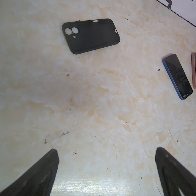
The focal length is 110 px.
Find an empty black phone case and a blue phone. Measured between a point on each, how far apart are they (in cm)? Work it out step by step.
Empty black phone case: pixel (91, 35), depth ~ 29.2 cm
Blue phone: pixel (177, 77), depth ~ 37.4 cm
Difference across the image ~ 29.8 cm
Depth difference = 37.4 - 29.2 = 8.2 cm
Distance = sqrt(difference across the image**2 + depth difference**2) = sqrt(29.8**2 + 8.2**2) = 30.9 cm
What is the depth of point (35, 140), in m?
0.203
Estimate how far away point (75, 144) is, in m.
0.226
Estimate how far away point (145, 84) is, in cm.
32.8
